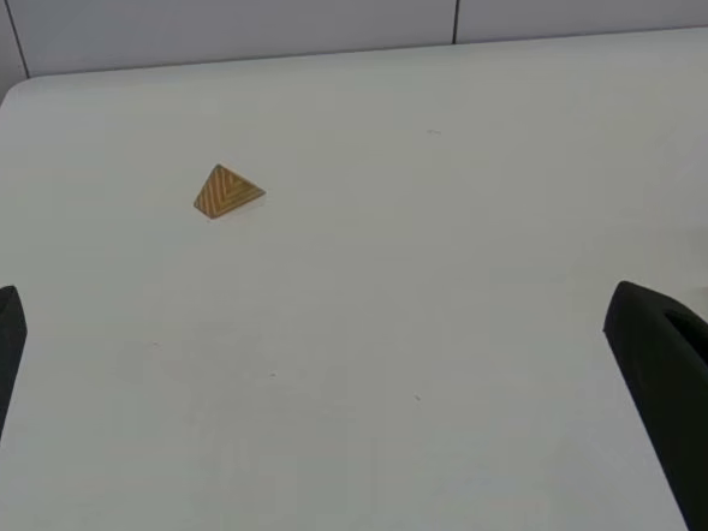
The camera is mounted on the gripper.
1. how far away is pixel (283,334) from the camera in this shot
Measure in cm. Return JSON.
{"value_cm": 45.4}
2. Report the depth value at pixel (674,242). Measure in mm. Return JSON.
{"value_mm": 527}
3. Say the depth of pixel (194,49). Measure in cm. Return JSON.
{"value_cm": 72.4}
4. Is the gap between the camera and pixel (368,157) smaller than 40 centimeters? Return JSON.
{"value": false}
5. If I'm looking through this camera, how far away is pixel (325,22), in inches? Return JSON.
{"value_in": 28.5}
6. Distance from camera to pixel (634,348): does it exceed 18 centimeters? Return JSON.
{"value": false}
